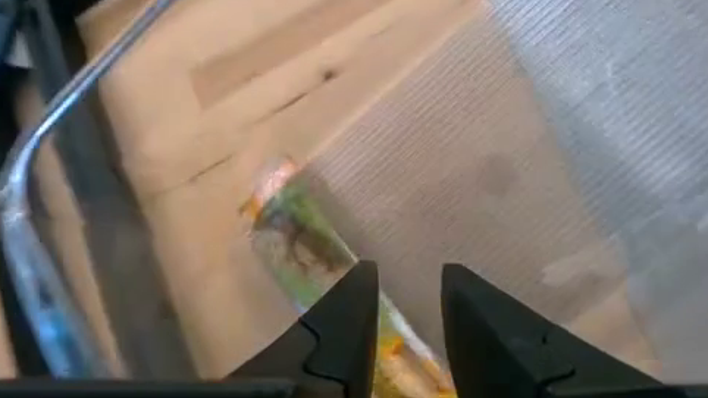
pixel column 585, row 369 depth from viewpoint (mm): 61
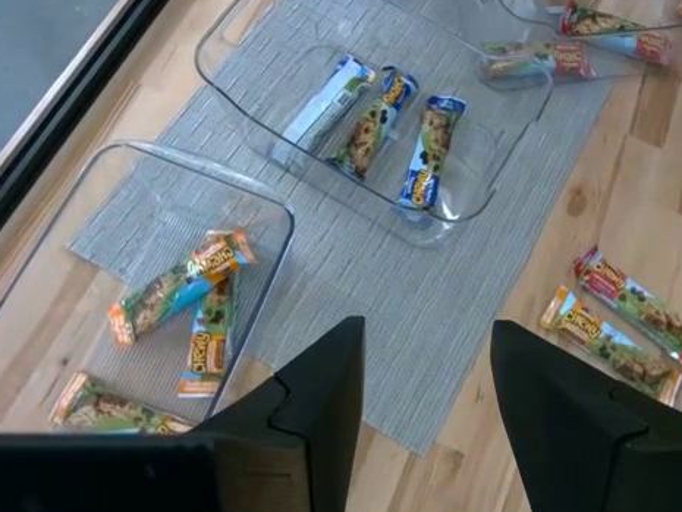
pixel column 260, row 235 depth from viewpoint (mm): 447
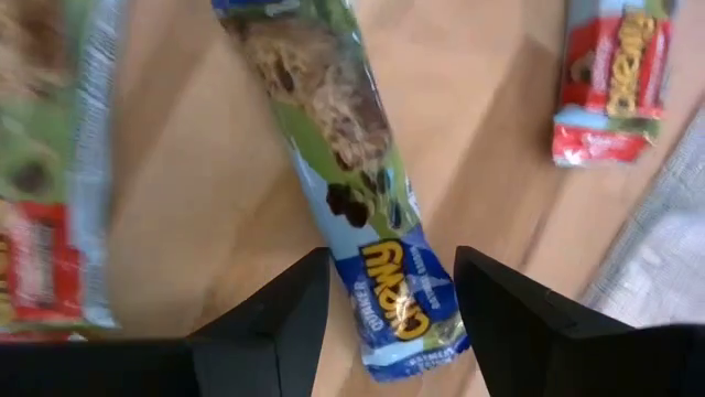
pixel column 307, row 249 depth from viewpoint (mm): 122
